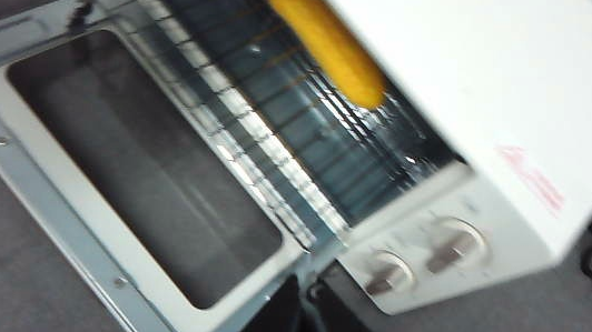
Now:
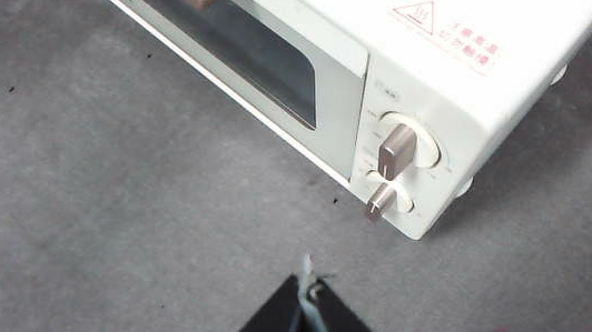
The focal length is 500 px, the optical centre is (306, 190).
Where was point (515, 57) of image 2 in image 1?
[571, 206]
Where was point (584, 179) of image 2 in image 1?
hidden
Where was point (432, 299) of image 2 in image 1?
out of view
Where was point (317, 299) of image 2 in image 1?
on the gripper
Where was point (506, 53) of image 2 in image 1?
[566, 202]
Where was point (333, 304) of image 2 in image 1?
on the gripper
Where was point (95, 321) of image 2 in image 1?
out of view
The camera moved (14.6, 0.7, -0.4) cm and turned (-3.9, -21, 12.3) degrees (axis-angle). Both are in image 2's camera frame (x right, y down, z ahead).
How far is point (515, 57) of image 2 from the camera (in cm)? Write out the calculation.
In image 1: (571, 206)
Lens distortion: small
Without the rotation = (571, 206) rotated by (3.9, 21, -12.3) degrees = (872, 70)
Shift in x = 872 − 515 = 357 px
Pixels from centre = 872 − 306 = 566 px
Depth = (focal length × move right − pixels from centre × move ahead) ÷ shift = (500 × 14.6 − 566 × (-0.4)) ÷ 357 = (7300 − (-226.4)) ÷ 357 = 7526.4 ÷ 357 = 21.1 cm
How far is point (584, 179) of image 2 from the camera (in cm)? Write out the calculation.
In image 1: hidden, so can't triangulate
Depth ≈ 41.1 cm
